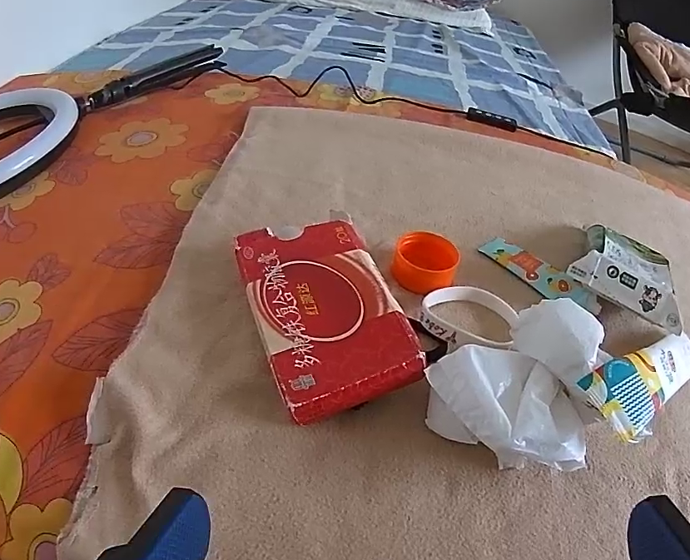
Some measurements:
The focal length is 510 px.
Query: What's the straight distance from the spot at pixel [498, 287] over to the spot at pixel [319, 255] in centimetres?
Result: around 14.2 centimetres
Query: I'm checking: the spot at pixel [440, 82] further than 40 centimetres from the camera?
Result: yes
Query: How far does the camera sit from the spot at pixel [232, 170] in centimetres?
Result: around 45.8 centimetres
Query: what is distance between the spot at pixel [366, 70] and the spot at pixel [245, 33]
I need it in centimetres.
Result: around 27.5 centimetres
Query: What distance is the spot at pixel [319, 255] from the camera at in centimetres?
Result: around 33.0 centimetres
